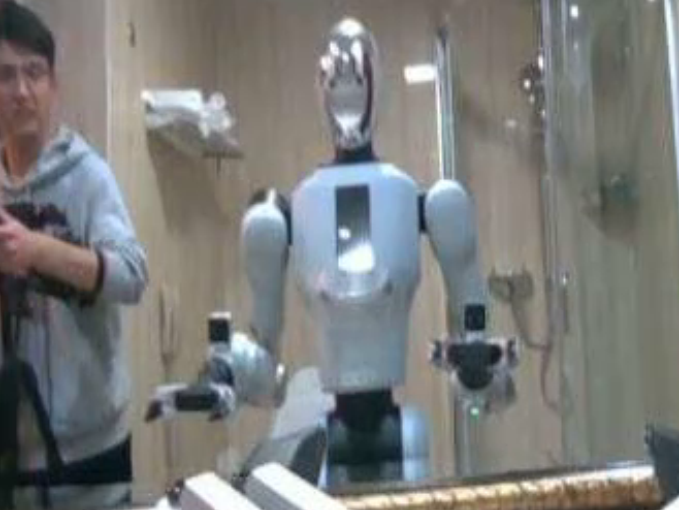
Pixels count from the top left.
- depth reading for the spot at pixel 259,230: 4.5 ft.
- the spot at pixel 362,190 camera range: 4.3 ft.
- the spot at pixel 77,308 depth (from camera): 5.5 ft.
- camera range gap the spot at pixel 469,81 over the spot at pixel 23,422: 3.5 ft.
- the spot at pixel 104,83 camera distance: 6.8 ft.
